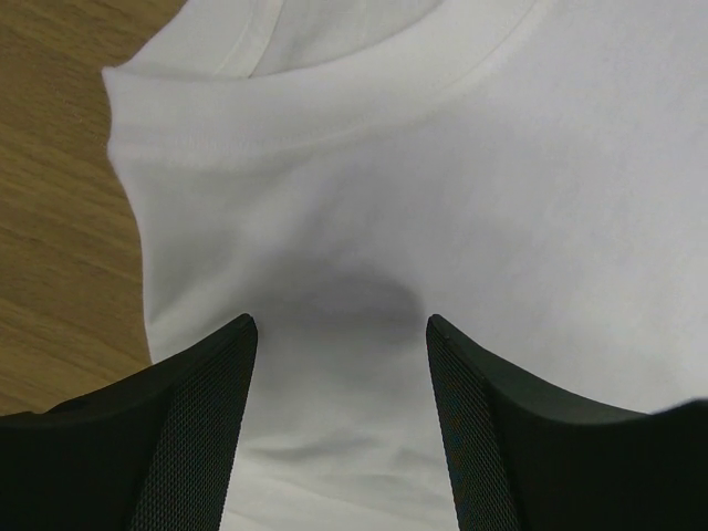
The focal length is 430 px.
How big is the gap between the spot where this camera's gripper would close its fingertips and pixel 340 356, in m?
0.021

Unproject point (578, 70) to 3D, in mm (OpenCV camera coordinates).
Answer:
(68, -61, 131)

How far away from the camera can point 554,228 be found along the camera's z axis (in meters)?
0.145

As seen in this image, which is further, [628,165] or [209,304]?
[209,304]

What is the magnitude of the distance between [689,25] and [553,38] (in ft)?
0.125

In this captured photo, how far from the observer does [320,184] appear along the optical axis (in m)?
0.146

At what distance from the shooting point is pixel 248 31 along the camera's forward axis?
0.135 meters

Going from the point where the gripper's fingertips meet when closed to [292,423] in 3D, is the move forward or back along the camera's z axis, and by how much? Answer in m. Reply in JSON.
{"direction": "forward", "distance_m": 0.026}

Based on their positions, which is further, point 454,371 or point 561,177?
point 561,177

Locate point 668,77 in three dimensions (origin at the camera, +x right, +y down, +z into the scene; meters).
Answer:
(0.094, -0.058, 0.130)

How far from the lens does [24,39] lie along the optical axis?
0.465 ft

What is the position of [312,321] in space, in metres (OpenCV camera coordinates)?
(-0.017, 0.019, 0.162)

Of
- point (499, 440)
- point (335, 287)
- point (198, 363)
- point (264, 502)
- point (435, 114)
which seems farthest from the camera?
point (264, 502)

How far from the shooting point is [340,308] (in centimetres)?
15.9

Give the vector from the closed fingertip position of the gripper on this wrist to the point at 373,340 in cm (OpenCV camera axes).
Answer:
(1.3, 0.7, 1.3)

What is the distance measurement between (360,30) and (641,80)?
87mm

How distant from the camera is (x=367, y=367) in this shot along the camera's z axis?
0.166 metres

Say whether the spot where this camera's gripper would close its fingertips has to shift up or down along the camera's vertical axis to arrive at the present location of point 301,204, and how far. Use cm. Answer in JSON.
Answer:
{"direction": "up", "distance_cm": 4.2}

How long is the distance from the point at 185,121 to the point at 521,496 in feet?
0.468

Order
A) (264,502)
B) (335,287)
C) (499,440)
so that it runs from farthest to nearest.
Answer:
(264,502) > (335,287) > (499,440)

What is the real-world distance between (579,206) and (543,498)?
0.354 feet

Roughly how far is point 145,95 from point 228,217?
4.8cm

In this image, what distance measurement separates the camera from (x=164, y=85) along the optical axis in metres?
0.143

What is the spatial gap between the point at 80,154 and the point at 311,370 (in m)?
0.114

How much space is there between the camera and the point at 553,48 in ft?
0.426

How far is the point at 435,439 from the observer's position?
0.565 feet
